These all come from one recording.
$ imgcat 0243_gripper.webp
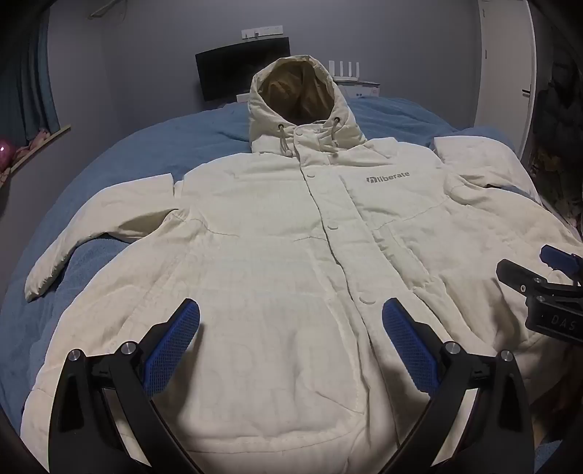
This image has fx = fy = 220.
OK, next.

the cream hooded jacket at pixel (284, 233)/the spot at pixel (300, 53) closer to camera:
The cream hooded jacket at pixel (284, 233).
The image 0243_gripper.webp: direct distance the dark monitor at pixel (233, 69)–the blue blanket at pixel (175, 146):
120 cm.
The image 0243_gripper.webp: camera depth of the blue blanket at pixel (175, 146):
61 cm.
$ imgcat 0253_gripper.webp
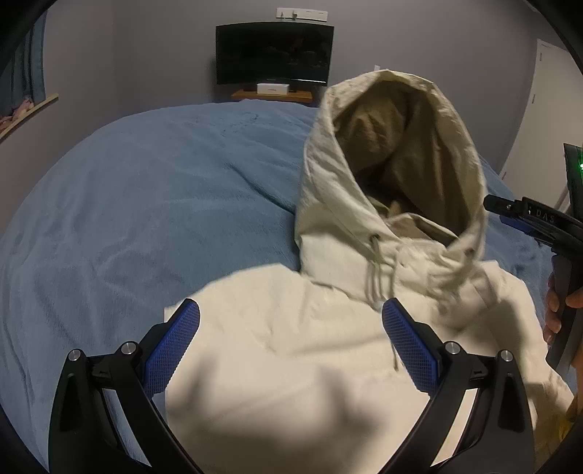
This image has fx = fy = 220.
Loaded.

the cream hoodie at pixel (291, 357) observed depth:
19 cm.
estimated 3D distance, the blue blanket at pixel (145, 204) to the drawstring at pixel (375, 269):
36 cm.
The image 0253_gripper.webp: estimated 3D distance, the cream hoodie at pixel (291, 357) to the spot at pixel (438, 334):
18 cm.
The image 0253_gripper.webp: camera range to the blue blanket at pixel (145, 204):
32 cm.
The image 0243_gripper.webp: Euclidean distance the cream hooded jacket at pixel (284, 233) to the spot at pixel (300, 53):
176 cm.
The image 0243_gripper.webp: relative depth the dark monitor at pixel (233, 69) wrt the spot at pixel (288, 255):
104 cm.
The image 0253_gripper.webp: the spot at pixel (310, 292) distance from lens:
23 cm.
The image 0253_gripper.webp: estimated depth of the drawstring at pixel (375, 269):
23 cm.
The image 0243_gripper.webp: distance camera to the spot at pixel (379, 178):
34 cm.
